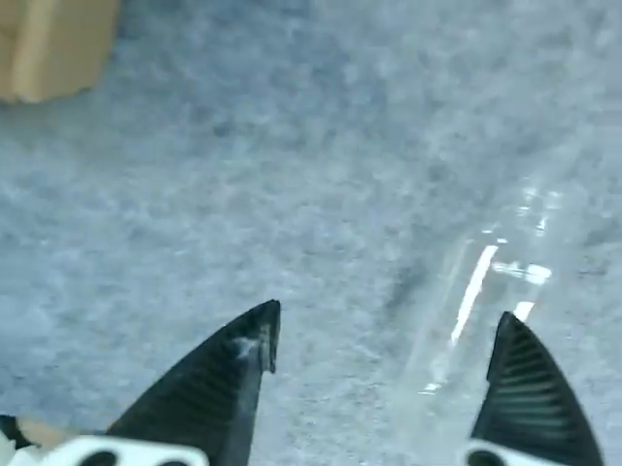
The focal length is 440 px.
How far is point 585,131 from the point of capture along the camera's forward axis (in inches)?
5.98

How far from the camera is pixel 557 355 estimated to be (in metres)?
0.191

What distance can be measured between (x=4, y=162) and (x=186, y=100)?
0.075 meters

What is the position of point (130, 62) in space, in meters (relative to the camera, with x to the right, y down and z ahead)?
(-0.064, -0.057, 0.147)

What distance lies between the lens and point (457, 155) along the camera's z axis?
0.514 ft

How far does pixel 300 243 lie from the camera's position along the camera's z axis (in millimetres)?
173

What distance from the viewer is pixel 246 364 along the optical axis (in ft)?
0.326

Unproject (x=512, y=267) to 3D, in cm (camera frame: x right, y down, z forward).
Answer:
(7.5, 1.3, 17.4)

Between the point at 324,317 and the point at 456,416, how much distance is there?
83mm

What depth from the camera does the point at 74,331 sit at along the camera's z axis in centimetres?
19.4

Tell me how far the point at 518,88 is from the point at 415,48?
0.123 feet

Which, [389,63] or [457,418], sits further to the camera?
[457,418]

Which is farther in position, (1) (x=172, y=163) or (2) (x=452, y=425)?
(2) (x=452, y=425)

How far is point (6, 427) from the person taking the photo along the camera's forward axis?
0.721ft

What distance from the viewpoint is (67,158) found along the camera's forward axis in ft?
0.530

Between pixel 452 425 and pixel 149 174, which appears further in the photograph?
pixel 452 425

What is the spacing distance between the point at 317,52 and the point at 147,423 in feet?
0.386
